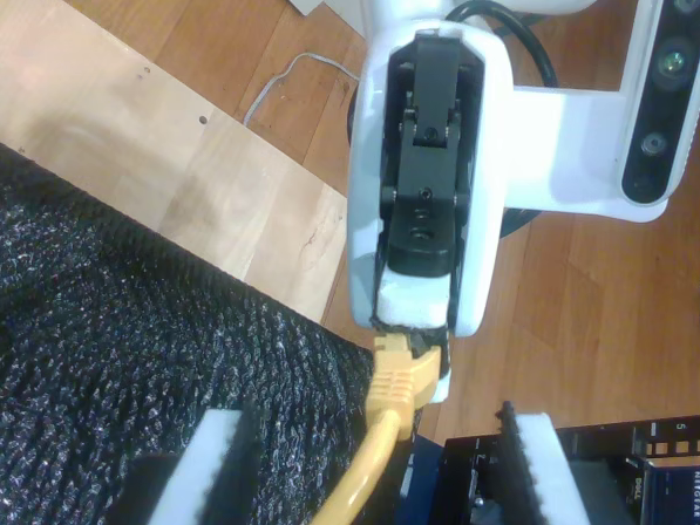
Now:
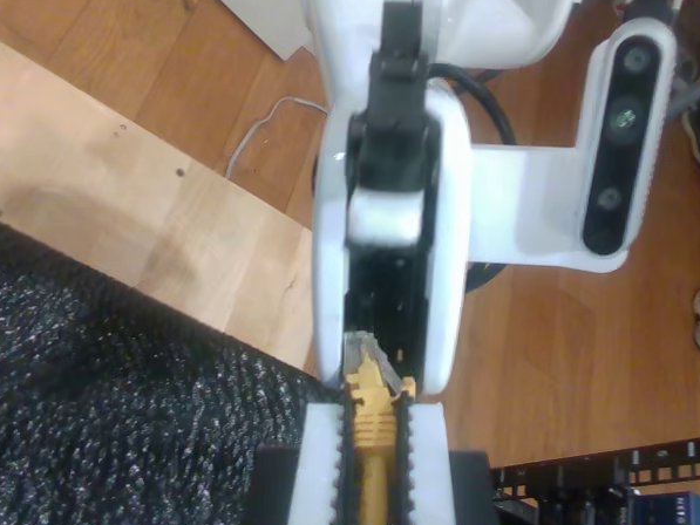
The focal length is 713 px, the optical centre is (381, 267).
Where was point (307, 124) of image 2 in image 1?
[325, 82]
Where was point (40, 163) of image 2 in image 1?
[64, 101]
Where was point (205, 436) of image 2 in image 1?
[224, 384]
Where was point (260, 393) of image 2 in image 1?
[279, 345]
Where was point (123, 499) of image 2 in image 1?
[141, 441]
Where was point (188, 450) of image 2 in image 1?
[207, 396]
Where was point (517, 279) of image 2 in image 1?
[530, 249]
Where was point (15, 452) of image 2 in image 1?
[36, 389]
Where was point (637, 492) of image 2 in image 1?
[652, 464]
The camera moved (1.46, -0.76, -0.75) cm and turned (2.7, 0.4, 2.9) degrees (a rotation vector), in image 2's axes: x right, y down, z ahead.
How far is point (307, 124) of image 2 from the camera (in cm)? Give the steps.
Match in image 1: (325, 82)
Lens distortion: small
Corrected for the turn = (325, 82) rotated by (-2.7, -0.4, -2.9) degrees = (312, 120)
Shift in x = 312 - 307 = 5 px, too small to triangulate
Depth ≈ 189.6 cm
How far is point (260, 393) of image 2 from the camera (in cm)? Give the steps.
Match in image 1: (279, 345)
Lens distortion: small
Corrected for the turn = (279, 345) rotated by (-2.7, -0.4, -2.9) degrees = (278, 385)
Shift in x = 278 - 260 = 18 px
Pixels from centre = 278 - 381 = -103 px
Depth = (focal length * move right - pixels from centre * move ahead) / shift = (713 * 1.46 - (-103) * (-0.75)) / 18 = (1040.98 - 77.25) / 18 = 963.73 / 18 = 53.5 cm
